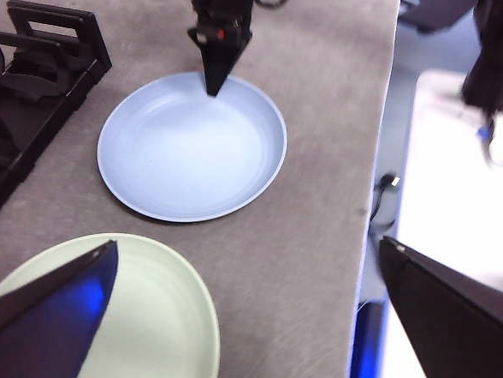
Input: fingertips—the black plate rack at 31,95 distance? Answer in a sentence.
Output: The distance separating the black plate rack from the fingertips is 44.8 centimeters.
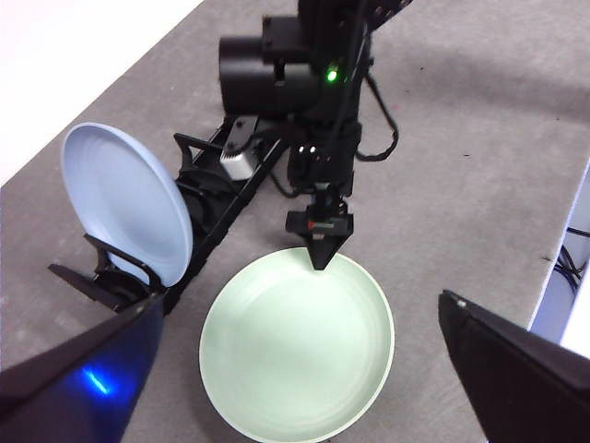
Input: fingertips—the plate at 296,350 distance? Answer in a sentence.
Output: The distance separating the plate at 296,350 from the fingertips is 32.7 centimeters.
